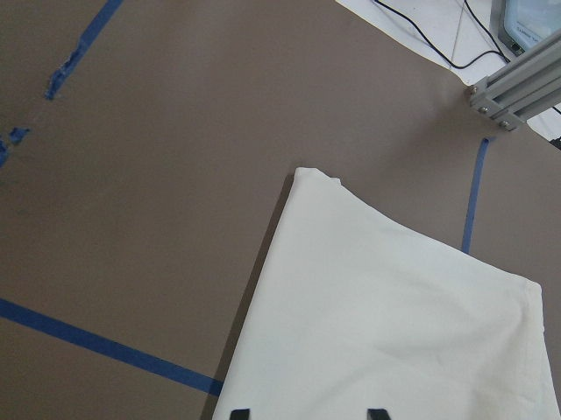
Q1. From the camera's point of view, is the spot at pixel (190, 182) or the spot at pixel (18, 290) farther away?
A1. The spot at pixel (190, 182).

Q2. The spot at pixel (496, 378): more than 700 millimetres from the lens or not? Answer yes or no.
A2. No.

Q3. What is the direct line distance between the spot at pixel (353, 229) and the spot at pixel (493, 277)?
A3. 169 millimetres.

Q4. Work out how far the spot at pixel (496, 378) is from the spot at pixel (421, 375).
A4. 90 millimetres.

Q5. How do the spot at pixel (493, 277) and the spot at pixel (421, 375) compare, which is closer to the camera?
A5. The spot at pixel (421, 375).

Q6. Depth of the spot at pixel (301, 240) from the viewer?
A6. 349 millimetres.

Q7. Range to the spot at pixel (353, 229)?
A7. 372 millimetres.

